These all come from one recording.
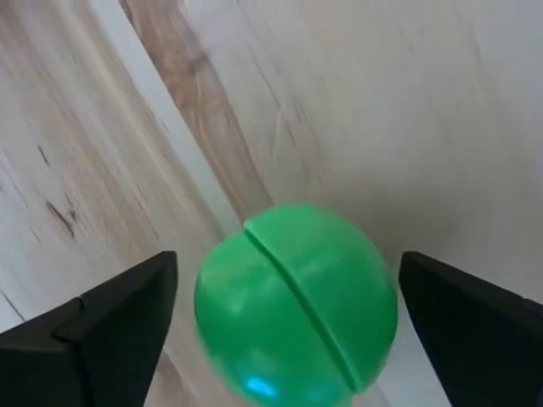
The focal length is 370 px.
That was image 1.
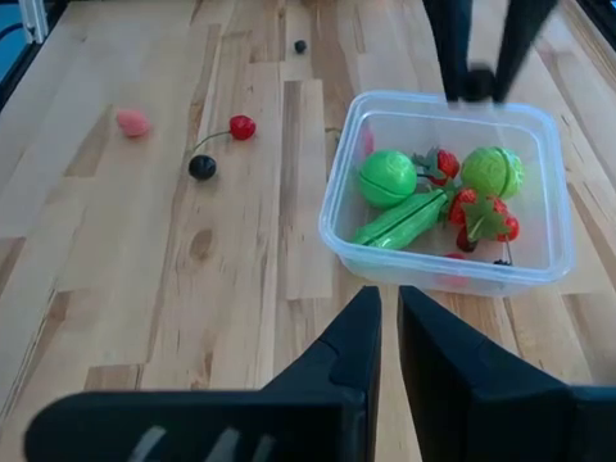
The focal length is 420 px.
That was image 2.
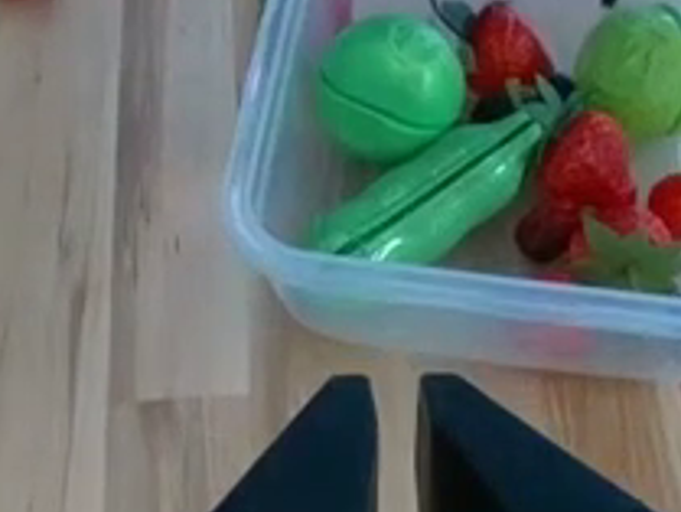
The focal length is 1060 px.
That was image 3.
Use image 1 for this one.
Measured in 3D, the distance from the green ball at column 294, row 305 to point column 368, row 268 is 2 cm.
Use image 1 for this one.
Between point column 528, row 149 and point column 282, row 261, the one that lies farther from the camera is point column 528, row 149.
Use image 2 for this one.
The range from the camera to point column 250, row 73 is 51 cm.
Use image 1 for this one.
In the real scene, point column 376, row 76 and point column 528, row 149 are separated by 6 cm, point to point.
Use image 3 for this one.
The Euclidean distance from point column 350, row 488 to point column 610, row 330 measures 23 cm.
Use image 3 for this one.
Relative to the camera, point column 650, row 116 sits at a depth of 37 cm.
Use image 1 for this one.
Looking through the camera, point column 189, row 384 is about 13 cm away.
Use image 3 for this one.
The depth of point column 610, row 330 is 30 cm.
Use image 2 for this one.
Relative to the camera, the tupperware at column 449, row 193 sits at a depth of 37 cm.
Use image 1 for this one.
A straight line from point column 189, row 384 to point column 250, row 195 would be 7 cm long.
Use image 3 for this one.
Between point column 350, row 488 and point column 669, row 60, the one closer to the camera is point column 350, row 488.
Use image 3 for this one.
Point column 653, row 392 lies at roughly 34 cm from the camera.
